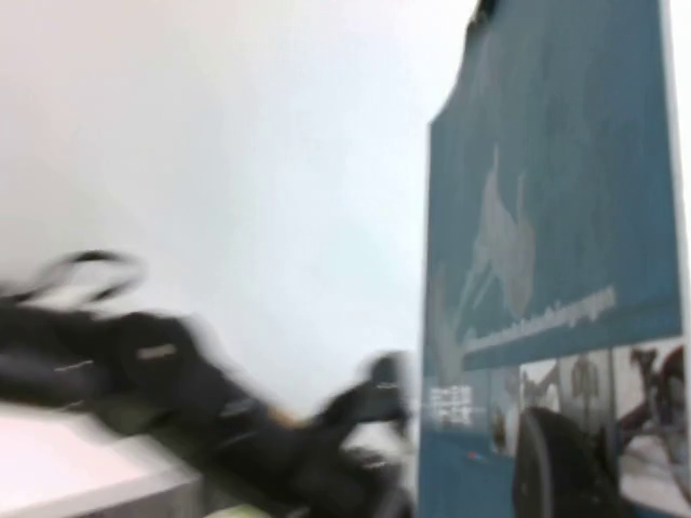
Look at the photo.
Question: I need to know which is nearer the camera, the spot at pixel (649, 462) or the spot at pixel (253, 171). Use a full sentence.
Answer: In the comparison between the spot at pixel (649, 462) and the spot at pixel (253, 171), the closer to the camera is the spot at pixel (649, 462).

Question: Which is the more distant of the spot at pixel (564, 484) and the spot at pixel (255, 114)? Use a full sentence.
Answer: Of the two, the spot at pixel (564, 484) and the spot at pixel (255, 114), the farther is the spot at pixel (255, 114).

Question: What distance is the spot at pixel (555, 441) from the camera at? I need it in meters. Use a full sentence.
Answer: Along the camera's viewing axis, the spot at pixel (555, 441) is 0.096 m out.

